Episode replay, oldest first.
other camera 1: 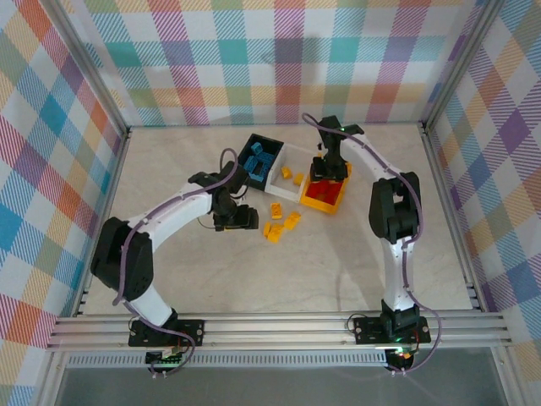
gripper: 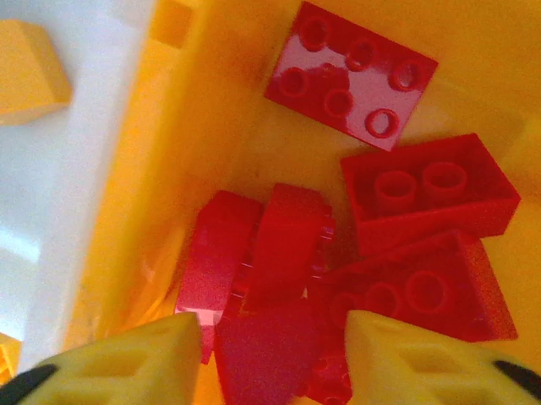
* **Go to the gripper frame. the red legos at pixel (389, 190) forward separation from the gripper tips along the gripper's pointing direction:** 0.04 metres
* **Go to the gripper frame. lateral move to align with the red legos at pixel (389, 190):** Right: 0.04 metres
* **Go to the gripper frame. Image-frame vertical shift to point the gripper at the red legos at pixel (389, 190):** Up
